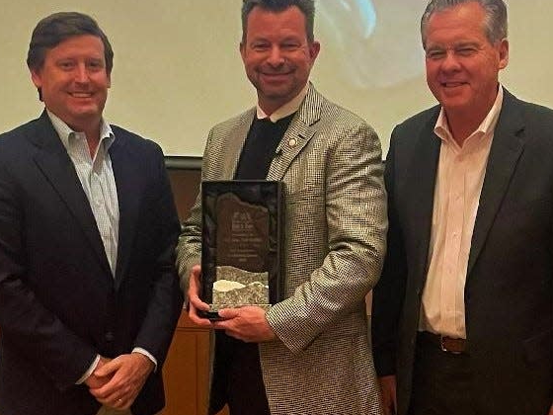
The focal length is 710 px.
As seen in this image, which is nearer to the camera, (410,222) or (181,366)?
(410,222)

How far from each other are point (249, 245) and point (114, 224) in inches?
14.8

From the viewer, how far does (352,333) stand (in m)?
1.60

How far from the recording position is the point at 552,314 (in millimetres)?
1516

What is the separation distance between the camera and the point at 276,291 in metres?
1.54

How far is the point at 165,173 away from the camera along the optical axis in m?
1.90

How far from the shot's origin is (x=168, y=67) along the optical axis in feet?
8.58

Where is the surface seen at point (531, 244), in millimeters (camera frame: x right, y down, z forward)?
(532, 77, 1467)

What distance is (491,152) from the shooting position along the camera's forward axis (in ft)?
4.98

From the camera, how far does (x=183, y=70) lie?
261cm

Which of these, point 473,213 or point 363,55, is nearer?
point 473,213

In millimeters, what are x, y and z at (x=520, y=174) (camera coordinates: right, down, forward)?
(513, -69, 1479)

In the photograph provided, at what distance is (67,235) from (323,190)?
0.60 metres

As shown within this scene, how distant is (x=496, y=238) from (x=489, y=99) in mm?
313

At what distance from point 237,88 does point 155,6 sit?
1.38ft

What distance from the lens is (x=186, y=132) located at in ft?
8.66

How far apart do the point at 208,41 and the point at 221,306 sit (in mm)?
1331

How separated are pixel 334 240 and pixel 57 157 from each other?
67 cm

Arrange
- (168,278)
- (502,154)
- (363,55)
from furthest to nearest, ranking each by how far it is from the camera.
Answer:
(363,55) → (168,278) → (502,154)

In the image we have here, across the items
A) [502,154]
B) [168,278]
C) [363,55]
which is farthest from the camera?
[363,55]

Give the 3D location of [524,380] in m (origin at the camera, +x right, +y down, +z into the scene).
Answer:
(0.53, 0.37, 1.51)

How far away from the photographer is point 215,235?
62.1 inches

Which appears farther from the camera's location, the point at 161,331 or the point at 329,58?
the point at 329,58
